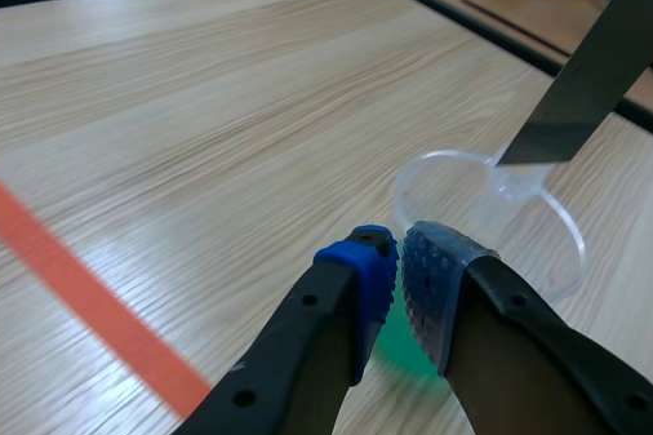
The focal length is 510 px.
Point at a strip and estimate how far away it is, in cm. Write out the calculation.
Location: (167, 373)
Edge pixels: (51, 287), (78, 259)
Apparent span = √((78 − 51)² + (287 − 259)²) = 39 px
Physical span ≈ 1.8 cm
Distance = focal length × physical span / apparent span = 510 × 1.8 / 39 = 23.5 cm
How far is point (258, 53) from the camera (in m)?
0.44
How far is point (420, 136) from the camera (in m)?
0.42
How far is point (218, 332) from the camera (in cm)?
24.8
